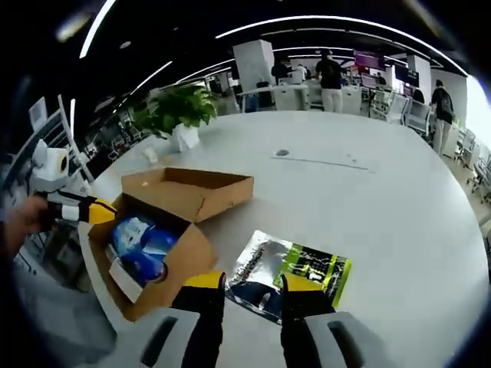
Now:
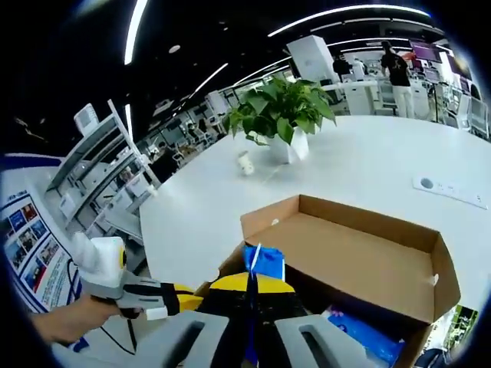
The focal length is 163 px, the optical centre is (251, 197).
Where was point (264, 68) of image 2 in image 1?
[207, 68]
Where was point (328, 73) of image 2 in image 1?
[266, 77]
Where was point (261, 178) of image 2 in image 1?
[159, 164]
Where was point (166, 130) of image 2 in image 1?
[104, 128]
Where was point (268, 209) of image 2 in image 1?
[139, 175]
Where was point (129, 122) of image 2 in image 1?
[72, 118]
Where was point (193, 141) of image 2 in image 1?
[129, 140]
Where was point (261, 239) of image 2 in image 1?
[131, 191]
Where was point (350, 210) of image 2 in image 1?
[190, 172]
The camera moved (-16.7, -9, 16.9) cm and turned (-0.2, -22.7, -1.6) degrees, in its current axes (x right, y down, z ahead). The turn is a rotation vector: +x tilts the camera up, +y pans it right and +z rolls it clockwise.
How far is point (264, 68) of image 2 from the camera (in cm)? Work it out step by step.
Match in image 1: (207, 68)
Lens distortion: too large to triangulate
Estimated depth: about 473.1 cm
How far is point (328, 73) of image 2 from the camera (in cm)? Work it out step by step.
Match in image 1: (266, 77)
Lens distortion: too large to triangulate
Estimated depth: about 340.2 cm
